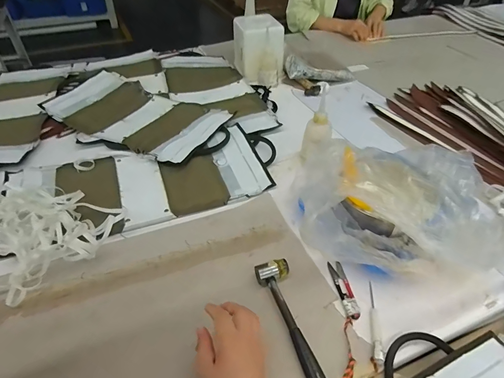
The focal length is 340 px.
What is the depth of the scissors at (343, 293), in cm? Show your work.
Edge pixels: (335, 262), (357, 319)
Actual size parallel to the image plane ≈ 9.6 cm
Size in pixels = √((357 - 335)² + (319 - 262)²) = 61 px
Distance from the camera = focal length · actual size / size in pixels = 340 · 9.6 / 61 = 53.5 cm
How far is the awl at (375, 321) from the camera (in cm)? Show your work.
Edge pixels: (371, 281), (375, 370)
Actual size parallel to the image plane ≈ 12.8 cm
Size in pixels = √((375 - 371)² + (370 - 281)²) = 89 px
Distance from the camera = focal length · actual size / size in pixels = 340 · 12.8 / 89 = 48.9 cm
